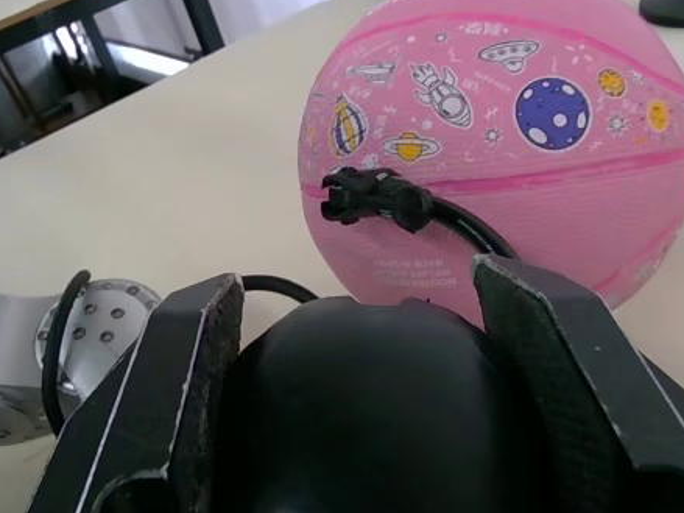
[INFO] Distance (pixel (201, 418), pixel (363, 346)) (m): 0.021
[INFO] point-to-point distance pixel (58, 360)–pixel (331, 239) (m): 0.122
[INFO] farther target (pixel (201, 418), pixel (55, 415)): pixel (55, 415)
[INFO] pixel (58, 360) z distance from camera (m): 0.237
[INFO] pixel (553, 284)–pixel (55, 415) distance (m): 0.218
